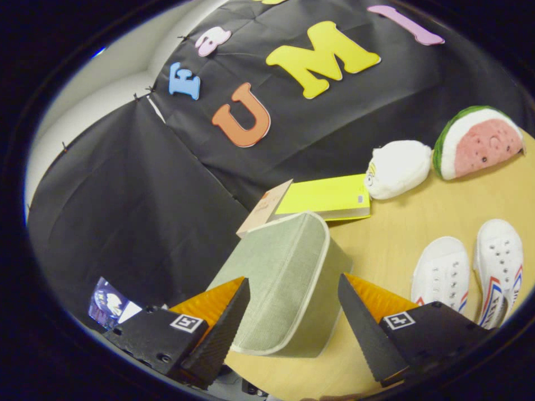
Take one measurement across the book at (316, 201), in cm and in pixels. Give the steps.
Actual size ≈ 26.1 cm
Edges: (277, 206), (368, 195)
Size in pixels = sqrt((368 - 277)^2 + (206 - 195)^2) = 92 px
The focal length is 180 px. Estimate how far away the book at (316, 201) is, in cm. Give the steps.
Depth = focal length * actual size / size in pixels = 180 * 26.1 / 92 = 51.1 cm
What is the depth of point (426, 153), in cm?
31.8
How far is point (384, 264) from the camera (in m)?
0.289
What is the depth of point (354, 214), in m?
0.435
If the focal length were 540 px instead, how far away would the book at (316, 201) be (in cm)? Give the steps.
Depth = focal length * actual size / size in pixels = 540 * 26.1 / 92 = 153.2 cm
